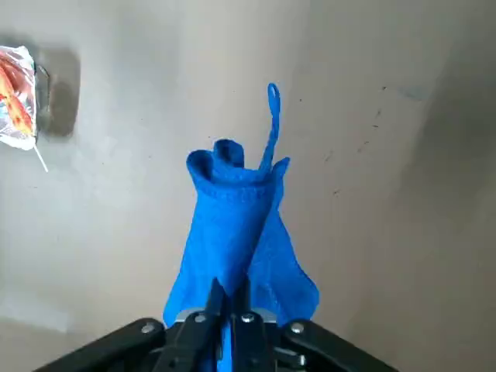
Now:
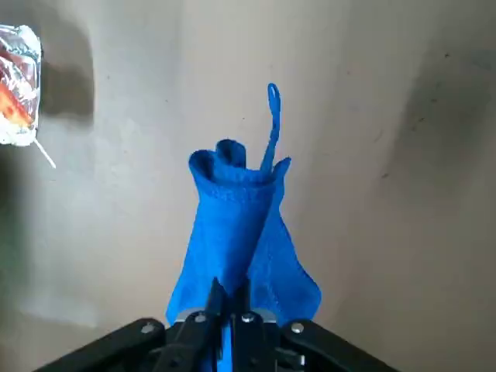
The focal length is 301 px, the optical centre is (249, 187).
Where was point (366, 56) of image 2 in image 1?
[316, 85]
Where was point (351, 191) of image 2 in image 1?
[305, 205]
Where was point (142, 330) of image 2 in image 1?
on the gripper
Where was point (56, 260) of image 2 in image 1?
[32, 262]
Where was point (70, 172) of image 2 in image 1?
[50, 179]
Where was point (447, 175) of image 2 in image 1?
[390, 193]
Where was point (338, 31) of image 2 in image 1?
[290, 63]
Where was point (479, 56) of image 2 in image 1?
[411, 90]
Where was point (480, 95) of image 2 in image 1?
[415, 123]
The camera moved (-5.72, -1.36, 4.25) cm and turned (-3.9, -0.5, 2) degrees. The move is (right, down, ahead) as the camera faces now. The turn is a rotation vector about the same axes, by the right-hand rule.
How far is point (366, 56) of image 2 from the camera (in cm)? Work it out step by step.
In image 1: (316, 85)
Lens distortion: small
Without the rotation = (316, 85) rotated by (3.9, 0.5, -2) degrees = (316, 59)
Parallax in x = 316 - 366 = -50 px
Pixels from centre = 316 - 249 = 67 px
Depth = (focal length * move right - pixels from centre * move ahead) / parallax = (301 * (-5.72) - 67 * 4.25) / (-50) = (-1721.72 - 284.75) / (-50) = -2006.47 / (-50) = 40.1 cm
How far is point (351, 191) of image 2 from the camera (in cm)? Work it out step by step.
In image 1: (305, 205)
Lens distortion: small
Without the rotation = (305, 205) rotated by (3.9, 0.5, -2) degrees = (308, 182)
Parallax in x = 308 - 351 = -43 px
Pixels from centre = 308 - 249 = 59 px
Depth = (focal length * move right - pixels from centre * move ahead) / parallax = (301 * (-5.72) - 59 * 4.25) / (-43) = (-1721.72 - 250.75) / (-43) = -1972.47 / (-43) = 45.9 cm
